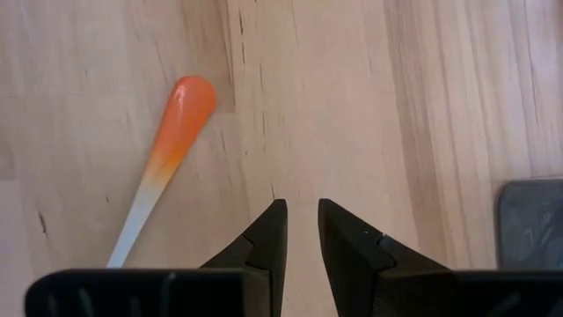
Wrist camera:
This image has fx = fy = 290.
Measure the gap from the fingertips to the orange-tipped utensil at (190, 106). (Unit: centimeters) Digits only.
7.4
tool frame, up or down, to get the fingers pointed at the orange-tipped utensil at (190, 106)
up
